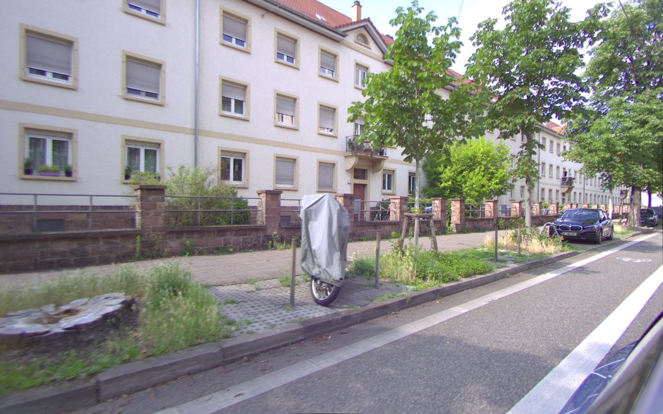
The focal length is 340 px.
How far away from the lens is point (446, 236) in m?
14.1

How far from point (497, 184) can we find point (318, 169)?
11932mm

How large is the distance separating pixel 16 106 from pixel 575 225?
2056 cm

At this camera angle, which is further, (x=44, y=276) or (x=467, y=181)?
(x=467, y=181)

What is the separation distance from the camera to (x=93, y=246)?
22.6ft

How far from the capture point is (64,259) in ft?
21.6

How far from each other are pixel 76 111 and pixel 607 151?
24976mm

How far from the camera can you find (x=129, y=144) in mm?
12710

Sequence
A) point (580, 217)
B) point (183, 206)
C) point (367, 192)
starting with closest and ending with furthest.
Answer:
point (183, 206), point (580, 217), point (367, 192)

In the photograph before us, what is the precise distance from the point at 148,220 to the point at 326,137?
488 inches

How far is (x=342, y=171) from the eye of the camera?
1944 centimetres

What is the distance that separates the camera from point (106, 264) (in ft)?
22.5

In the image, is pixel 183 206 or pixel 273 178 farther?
pixel 273 178

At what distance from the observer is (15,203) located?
417 inches

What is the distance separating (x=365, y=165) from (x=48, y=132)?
14.8 m

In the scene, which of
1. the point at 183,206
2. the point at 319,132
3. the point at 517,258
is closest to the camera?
the point at 517,258

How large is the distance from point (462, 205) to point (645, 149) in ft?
41.4

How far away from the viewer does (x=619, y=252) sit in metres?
11.4

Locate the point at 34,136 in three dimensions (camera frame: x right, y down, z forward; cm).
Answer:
(-939, -205, 1100)

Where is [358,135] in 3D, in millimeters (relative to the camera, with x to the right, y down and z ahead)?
(656, -1328, 7036)

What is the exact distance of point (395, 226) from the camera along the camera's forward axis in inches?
514

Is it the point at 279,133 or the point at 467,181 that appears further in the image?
the point at 467,181

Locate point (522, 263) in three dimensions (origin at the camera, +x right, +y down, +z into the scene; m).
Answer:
(4.70, 1.41, 8.26)
